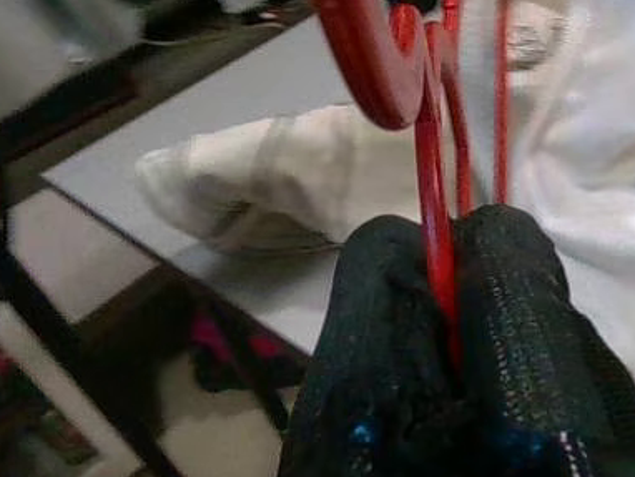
Q1. Which one is deeper in the image, point x=300, y=155 or point x=5, y=361?
A1. Point x=5, y=361.

Q2. Camera-to-point x=431, y=313 range?
A2. ~7.2 cm.

Q3. Give the 3D distance separating point x=251, y=165 and point x=300, y=155.
A3. ~2.5 cm.

Q4. Give me the range from the camera to point x=331, y=186.
A4. ~34.2 cm.

Q5. What's the straight distance from point x=37, y=449 over to point x=431, y=313?
A5. ~115.7 cm.

